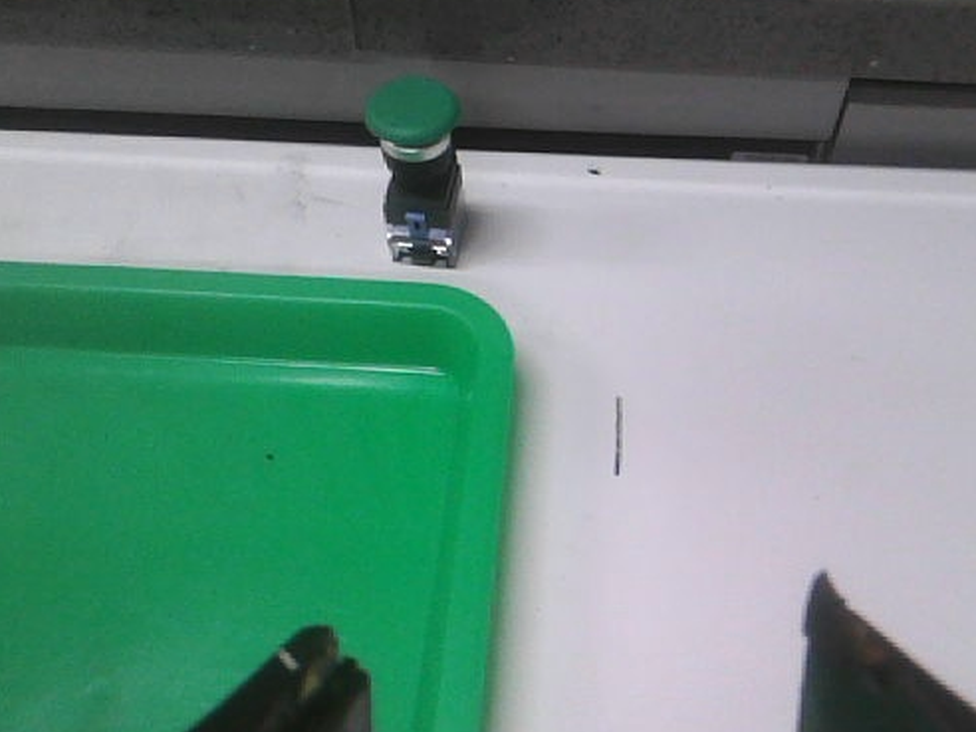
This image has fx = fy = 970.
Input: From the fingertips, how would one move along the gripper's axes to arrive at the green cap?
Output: Left: 6.3 centimeters, up: 5.1 centimeters, forward: 30.8 centimeters
